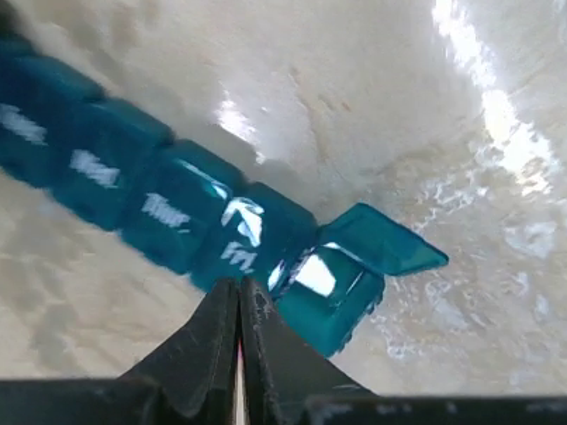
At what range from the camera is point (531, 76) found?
0.174 metres

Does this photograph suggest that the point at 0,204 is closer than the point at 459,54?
No

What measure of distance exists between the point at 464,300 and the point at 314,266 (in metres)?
0.063

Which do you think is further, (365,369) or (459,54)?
(365,369)

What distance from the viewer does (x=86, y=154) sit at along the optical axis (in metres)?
0.177

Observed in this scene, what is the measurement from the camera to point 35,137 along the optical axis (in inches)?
7.02

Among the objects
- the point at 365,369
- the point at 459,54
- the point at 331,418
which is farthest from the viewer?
the point at 365,369

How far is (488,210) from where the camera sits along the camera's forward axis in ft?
0.622

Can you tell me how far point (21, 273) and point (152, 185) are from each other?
0.092 metres

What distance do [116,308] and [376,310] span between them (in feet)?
0.347

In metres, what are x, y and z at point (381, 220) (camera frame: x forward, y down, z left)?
(0.178, 0.003, -0.031)

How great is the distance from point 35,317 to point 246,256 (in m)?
0.116

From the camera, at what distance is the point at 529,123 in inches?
7.02

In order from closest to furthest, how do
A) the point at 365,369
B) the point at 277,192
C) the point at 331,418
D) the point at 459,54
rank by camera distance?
the point at 331,418, the point at 459,54, the point at 277,192, the point at 365,369

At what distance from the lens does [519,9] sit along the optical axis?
16.8 centimetres

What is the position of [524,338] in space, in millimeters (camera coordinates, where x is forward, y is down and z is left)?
(204, 45, -86)

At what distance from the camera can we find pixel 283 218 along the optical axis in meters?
0.177

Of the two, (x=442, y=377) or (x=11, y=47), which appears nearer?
(x=11, y=47)

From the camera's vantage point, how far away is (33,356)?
243mm

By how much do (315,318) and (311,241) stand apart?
0.080ft

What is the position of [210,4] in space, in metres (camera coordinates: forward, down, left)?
(0.179, -0.067, 0.024)

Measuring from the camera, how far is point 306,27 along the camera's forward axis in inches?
7.00

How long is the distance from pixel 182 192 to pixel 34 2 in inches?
3.40
